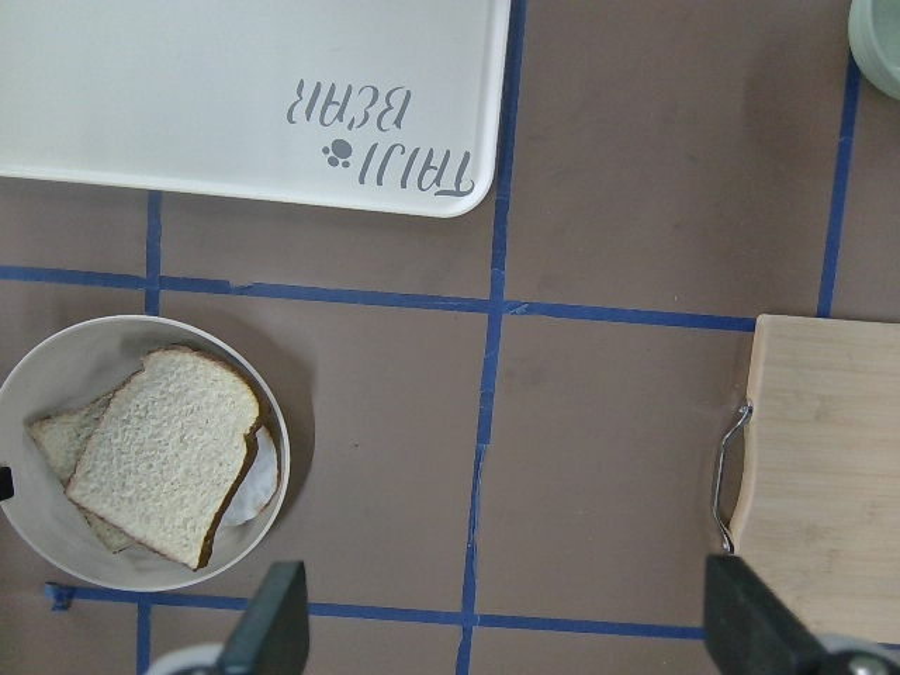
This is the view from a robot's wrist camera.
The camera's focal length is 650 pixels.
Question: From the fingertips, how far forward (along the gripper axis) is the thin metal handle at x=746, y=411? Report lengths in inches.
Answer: Approx. 12.1 in.

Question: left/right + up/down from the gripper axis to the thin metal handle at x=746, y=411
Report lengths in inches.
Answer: Shift 7.8 in right and 1.2 in down.

